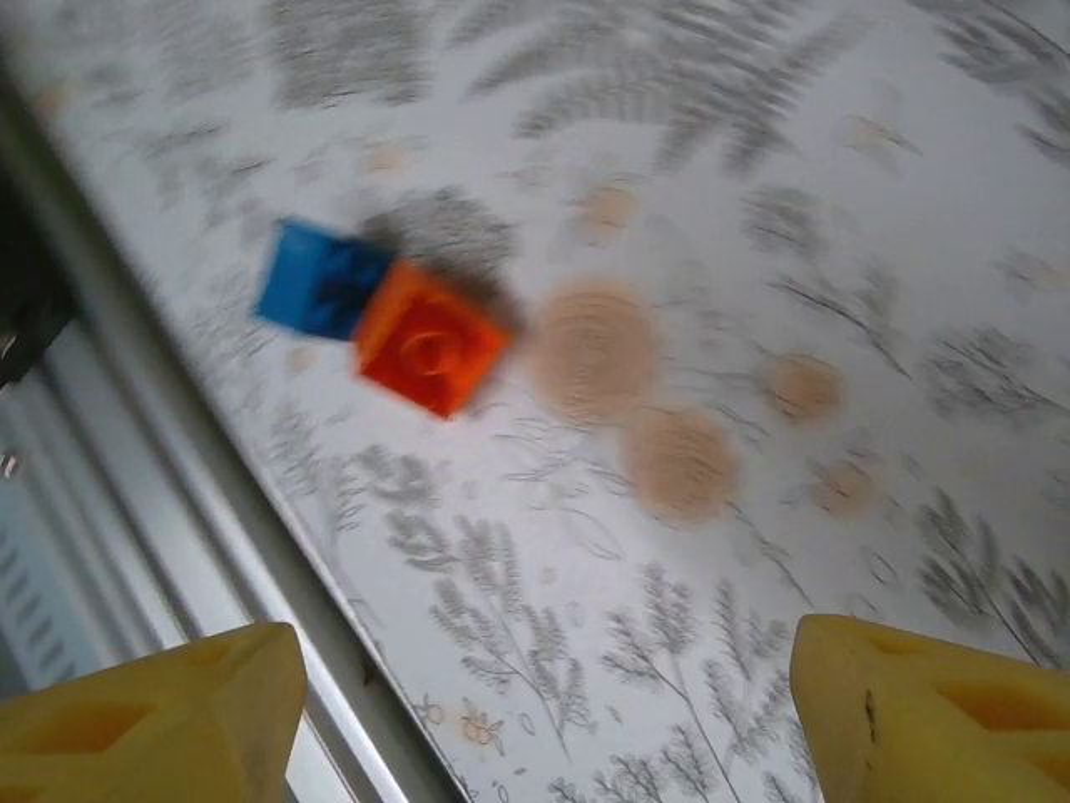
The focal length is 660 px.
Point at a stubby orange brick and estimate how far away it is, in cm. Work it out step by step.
Location: (425, 342)
Edge pixels: (368, 306), (481, 381)
Span in pixels = √((481 - 368)² + (381 - 306)²) = 136 px
Physical span ≈ 4.1 cm
Depth = focal length × physical span / span in pixels = 660 × 4.1 / 136 = 19.9 cm
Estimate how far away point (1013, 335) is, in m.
0.152
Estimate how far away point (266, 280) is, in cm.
19.0
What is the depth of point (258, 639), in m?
0.083
